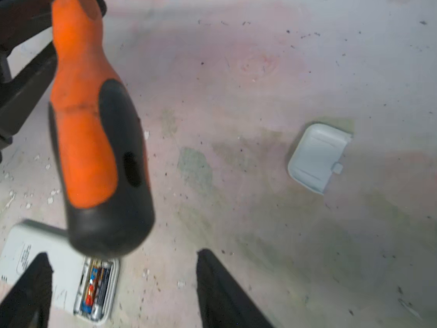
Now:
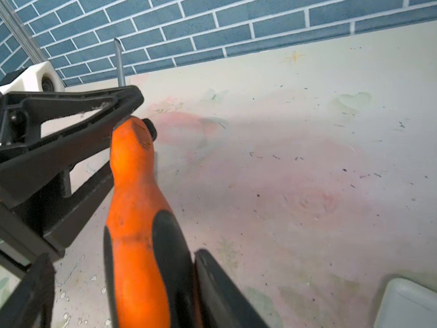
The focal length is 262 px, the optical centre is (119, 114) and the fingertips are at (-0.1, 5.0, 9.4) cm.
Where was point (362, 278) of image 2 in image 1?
[285, 127]
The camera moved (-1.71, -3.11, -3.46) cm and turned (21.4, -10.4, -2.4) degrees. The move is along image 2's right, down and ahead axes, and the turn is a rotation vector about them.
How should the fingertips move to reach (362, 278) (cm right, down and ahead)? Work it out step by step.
Same point in image 1: (285, 127)
Lens distortion: small, but non-square pixels can throw off triangulation
Depth ≈ 23.0 cm
Right of the camera ≈ 21.4 cm
Down from the camera ≈ 13.4 cm
Offset = (right, down, depth) - fingertips = (21.4, 13.4, 23.0) - (-0.1, 5.0, 9.4) = (21.5, 8.4, 13.6) cm
Between the fingers? no
